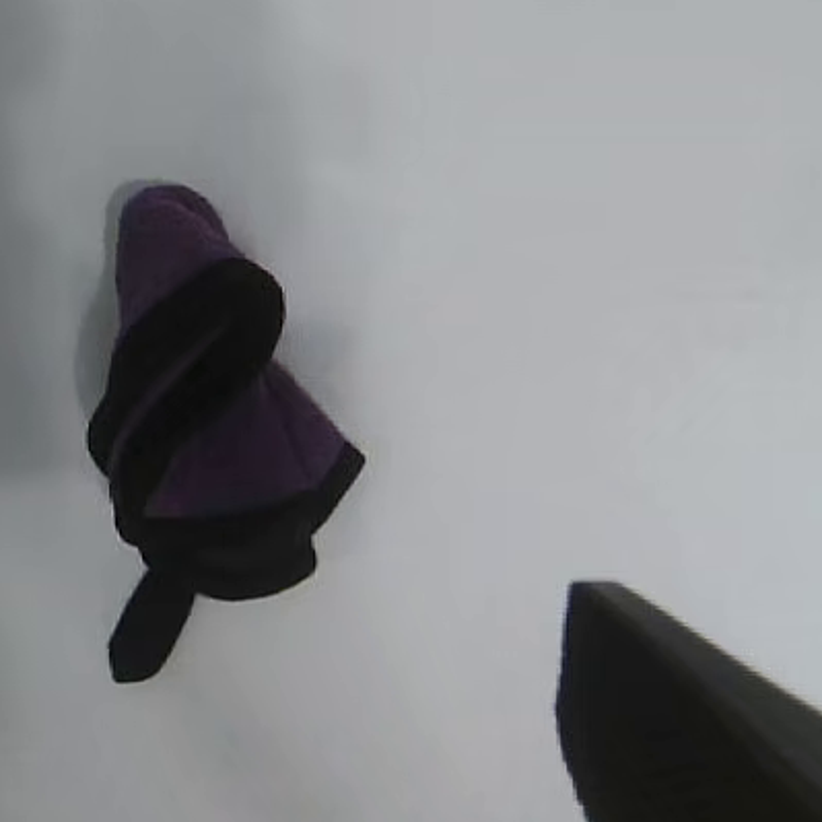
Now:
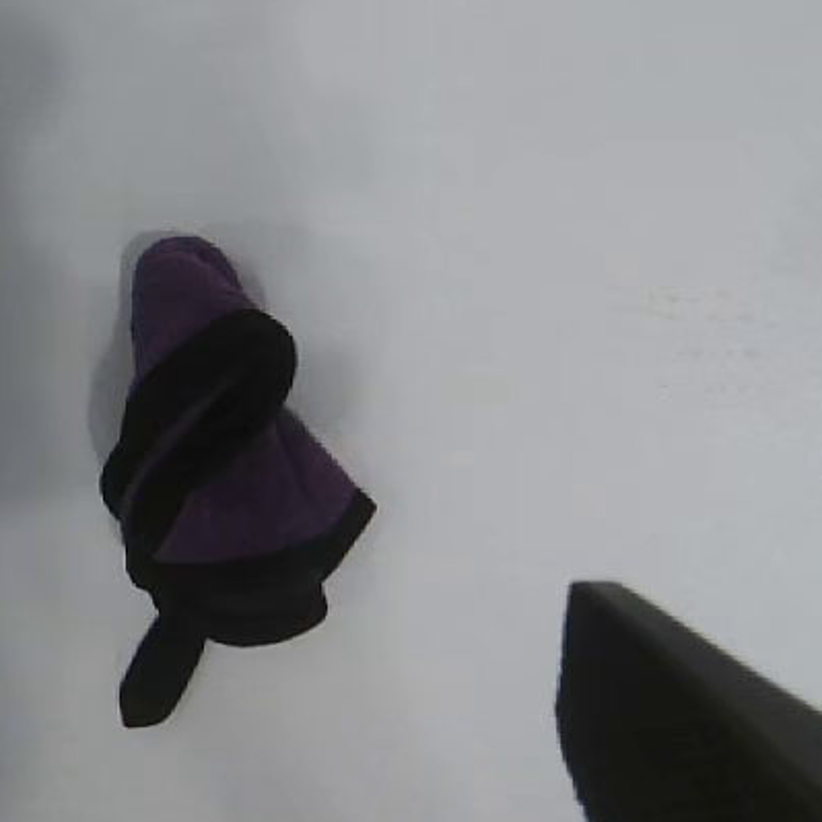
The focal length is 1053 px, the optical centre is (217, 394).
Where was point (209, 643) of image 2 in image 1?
[198, 598]
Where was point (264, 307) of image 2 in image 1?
[251, 257]
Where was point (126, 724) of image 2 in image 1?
[116, 679]
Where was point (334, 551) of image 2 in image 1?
[324, 503]
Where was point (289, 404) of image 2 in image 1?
[277, 356]
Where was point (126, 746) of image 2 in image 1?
[115, 701]
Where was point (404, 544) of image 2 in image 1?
[394, 497]
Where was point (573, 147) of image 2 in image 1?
[566, 91]
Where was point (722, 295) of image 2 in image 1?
[715, 242]
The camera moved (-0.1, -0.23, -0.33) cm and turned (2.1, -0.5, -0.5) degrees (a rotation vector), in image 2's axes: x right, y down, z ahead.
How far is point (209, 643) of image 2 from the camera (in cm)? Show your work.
Same point in image 1: (198, 598)
Lens distortion: small
Corrected for the turn = (198, 598) rotated by (-2.1, 0.5, 0.5) degrees = (205, 638)
Shift in y = 638 - 643 = -5 px, too small to triangulate
Estimated depth ~ 29.8 cm
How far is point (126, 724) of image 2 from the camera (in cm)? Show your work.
Same point in image 1: (116, 679)
Lens distortion: small
Corrected for the turn = (116, 679) rotated by (-2.1, 0.5, 0.5) degrees = (122, 720)
Shift in x = 122 - 126 = -4 px, too small to triangulate
Estimated depth ~ 29.6 cm
